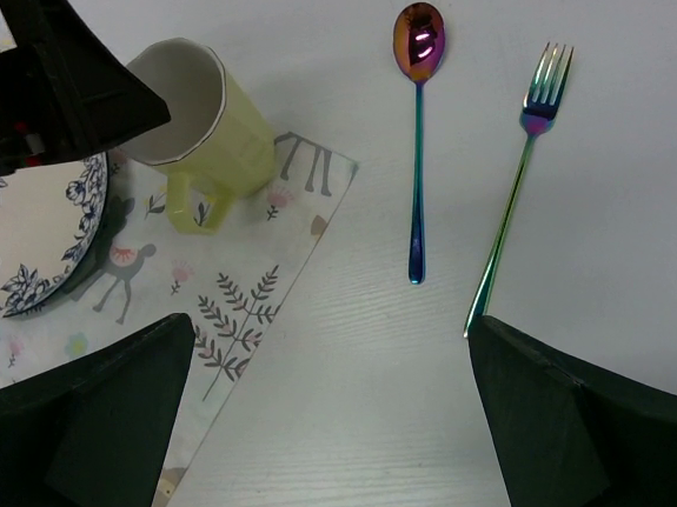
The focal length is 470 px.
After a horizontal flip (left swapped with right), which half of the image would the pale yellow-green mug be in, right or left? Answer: right
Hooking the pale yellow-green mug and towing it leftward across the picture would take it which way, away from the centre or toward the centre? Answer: away from the centre
